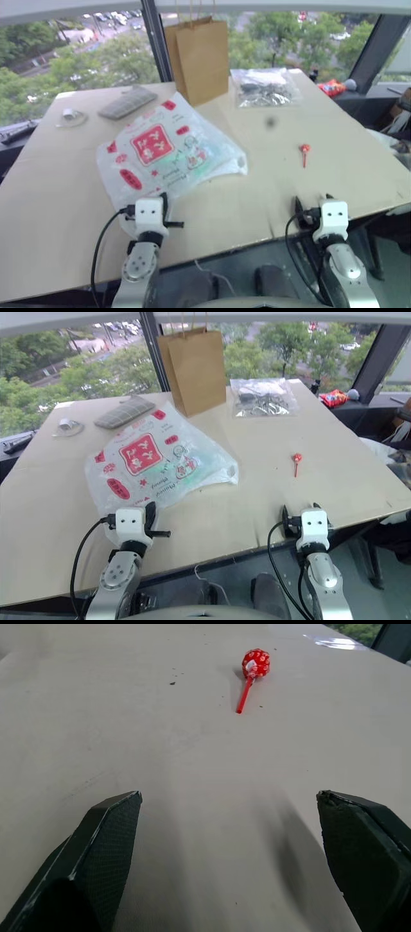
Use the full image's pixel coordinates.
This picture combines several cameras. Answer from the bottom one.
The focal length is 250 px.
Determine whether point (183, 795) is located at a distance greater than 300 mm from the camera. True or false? false
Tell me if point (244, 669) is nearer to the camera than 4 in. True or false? false
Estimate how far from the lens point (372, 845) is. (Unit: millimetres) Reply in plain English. The camera sees point (372, 845) at a depth of 66 mm.
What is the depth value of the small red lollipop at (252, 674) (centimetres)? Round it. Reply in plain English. Measured from the camera, the small red lollipop at (252, 674) is 20 cm away.
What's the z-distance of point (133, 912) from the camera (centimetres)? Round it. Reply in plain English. In this image, the depth of point (133, 912) is roughly 8 cm.
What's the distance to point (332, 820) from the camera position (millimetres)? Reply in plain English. The distance between the lens and point (332, 820) is 86 mm.
